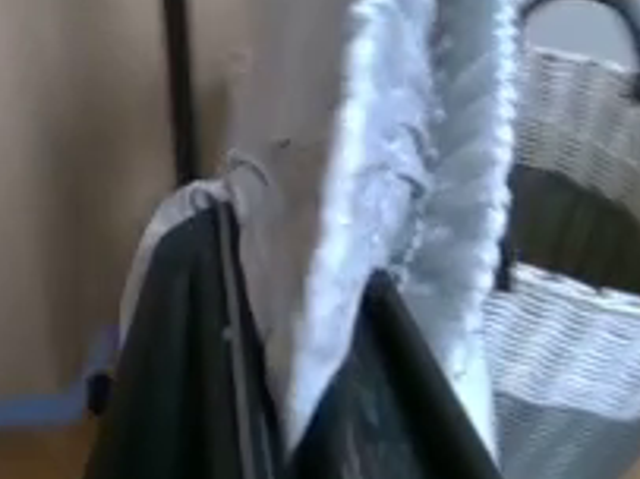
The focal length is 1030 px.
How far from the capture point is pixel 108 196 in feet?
3.727

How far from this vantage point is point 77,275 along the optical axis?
1.152 meters

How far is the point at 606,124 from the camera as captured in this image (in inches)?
40.38

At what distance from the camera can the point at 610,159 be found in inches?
41.21

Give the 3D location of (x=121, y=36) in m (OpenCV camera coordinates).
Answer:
(-0.205, -0.206, 1.030)

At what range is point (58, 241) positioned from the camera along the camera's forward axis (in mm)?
1098

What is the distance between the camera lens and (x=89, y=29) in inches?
39.38

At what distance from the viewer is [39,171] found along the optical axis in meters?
1.015

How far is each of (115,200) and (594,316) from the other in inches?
22.31

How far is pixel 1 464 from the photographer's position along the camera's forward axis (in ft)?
3.816

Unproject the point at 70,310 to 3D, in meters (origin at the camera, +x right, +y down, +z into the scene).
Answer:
(-0.295, 0.082, 1.169)

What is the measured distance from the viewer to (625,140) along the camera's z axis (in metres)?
1.026

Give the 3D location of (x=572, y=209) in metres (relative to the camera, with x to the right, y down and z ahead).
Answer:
(0.253, -0.030, 1.105)

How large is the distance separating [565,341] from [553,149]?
0.298m
